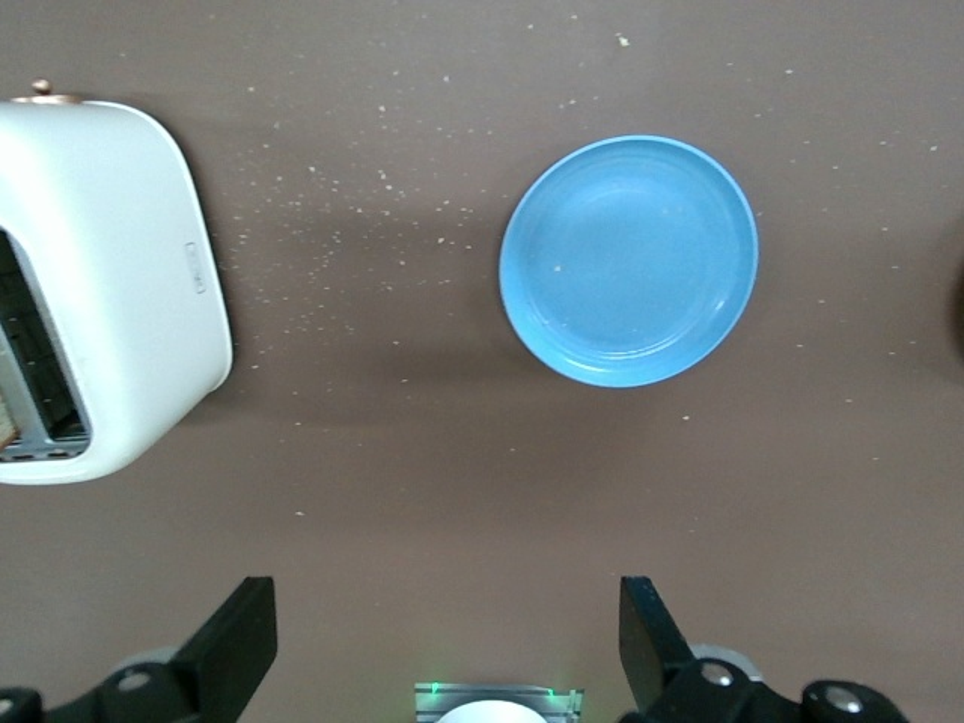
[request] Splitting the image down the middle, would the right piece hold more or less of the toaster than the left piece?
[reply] less
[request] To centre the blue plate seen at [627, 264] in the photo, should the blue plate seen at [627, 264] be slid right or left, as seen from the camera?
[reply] left
